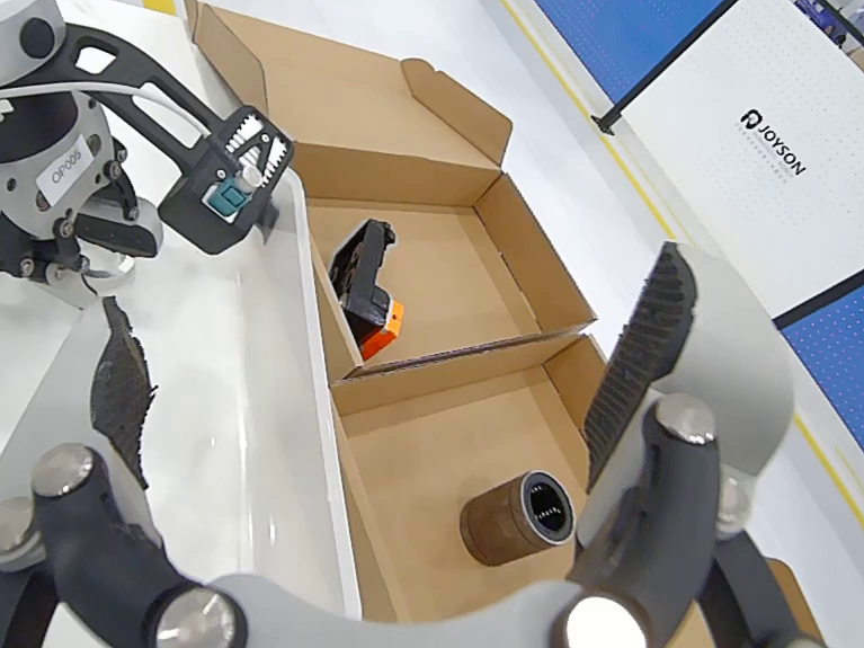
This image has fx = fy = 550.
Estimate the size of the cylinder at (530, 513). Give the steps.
Actual span: about 8.3 cm
Endpoints: (462, 536), (570, 500)
Apparent span = sqrt((570 - 462)^2 + (536 - 500)^2) = 114 px
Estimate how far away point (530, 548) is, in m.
0.366
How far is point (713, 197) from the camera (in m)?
2.739
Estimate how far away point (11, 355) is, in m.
0.315
